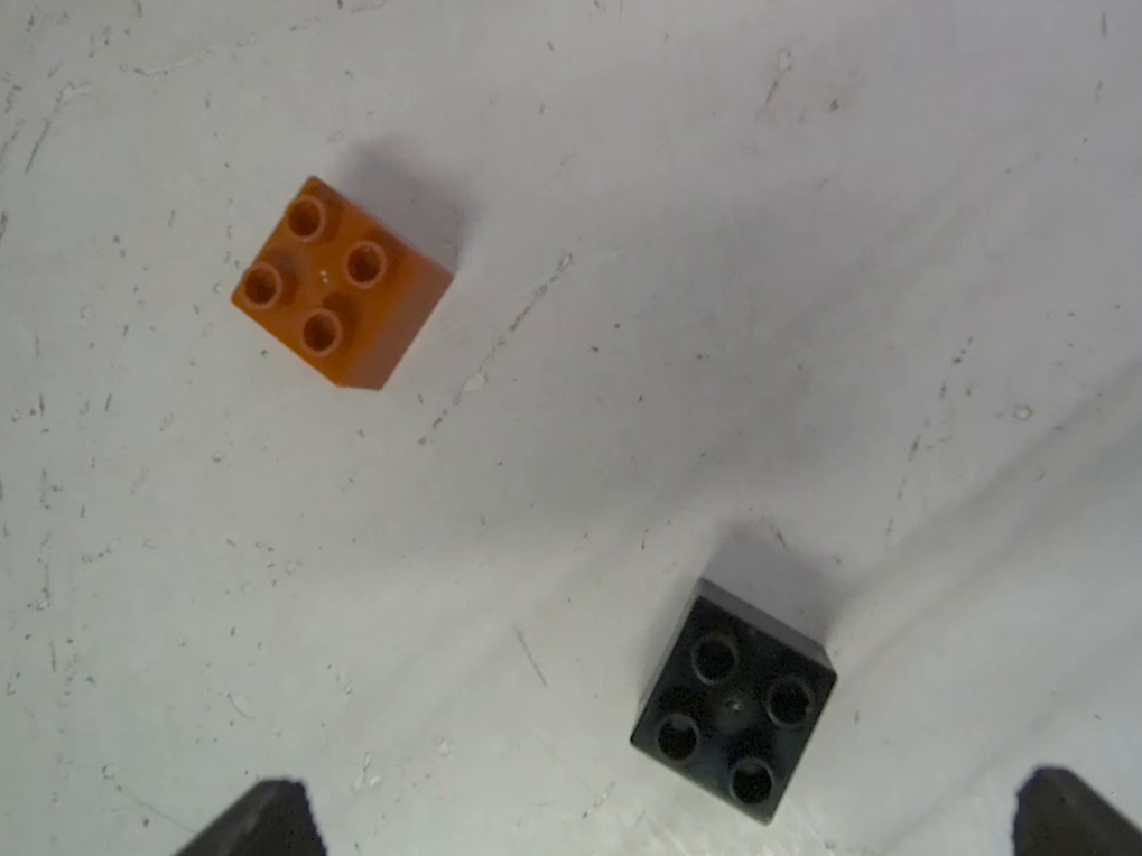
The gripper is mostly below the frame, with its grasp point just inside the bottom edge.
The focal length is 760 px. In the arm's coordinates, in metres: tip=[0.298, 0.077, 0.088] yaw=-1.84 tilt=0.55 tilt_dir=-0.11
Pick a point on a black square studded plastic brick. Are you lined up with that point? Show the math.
Black square studded plastic brick: at (732, 712)
Spot straight below the gripper: (688, 681)
Error right in the image ≈ 0.010 m
Error up in the image ≈ -0.006 m
Image right, in the arm's axes = (cos(yaw), sin(yaw)) = (cos(-1.84), sin(-1.84)) = (-0.266, -0.964)
Image up, in the arm's axes = (-sin(yaw), cos(yaw)) = (0.964, -0.266)
Move = error right × image right + error up × image up = 0.010 × (-0.266, -0.964) + (-0.006) × (0.964, -0.266) = (-0.008, -0.008) m
Target = tip + move = (0.298, 0.077) + (-0.008, -0.008) = (0.290, 0.069) m
Length of the move = √((-0.008)² + (-0.008)²) = 0.011 m
Lined up (within 0.02 m)? 0.011 < 0.02, so yes
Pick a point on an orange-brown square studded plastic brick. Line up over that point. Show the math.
Orange-brown square studded plastic brick: at (344, 291)
Spot straight below the gripper: (688, 681)
Error right in the image ≈ -0.073 m
Error up in the image ≈ 0.074 m
Image right, in the arm's axes = (cos(yaw), sin(yaw)) = (cos(-1.84), sin(-1.84)) = (-0.266, -0.964)
Image up, in the arm's axes = (-sin(yaw), cos(yaw)) = (0.964, -0.266)
Move = error right × image right + error up × image up = -0.073 × (-0.266, -0.964) + 0.074 × (0.964, -0.266) = (0.091, 0.051) m
Target = tip + move = (0.298, 0.077) + (0.091, 0.051) = (0.389, 0.128) m
Length of the move = √(0.091² + 0.051²) = 0.104 m
Lined up before moving (within 0.02 m)? 0.104 ≥ 0.02, so no
